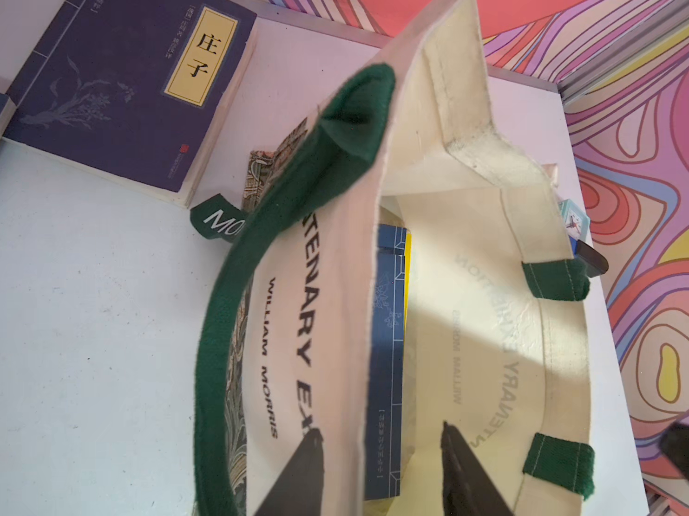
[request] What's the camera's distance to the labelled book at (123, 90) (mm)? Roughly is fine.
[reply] 252 mm
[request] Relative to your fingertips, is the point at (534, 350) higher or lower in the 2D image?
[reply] higher
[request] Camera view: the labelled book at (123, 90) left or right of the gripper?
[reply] left
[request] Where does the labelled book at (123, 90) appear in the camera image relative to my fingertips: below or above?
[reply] above
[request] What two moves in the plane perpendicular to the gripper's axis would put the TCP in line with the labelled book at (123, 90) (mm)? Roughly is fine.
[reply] left 208 mm, up 96 mm
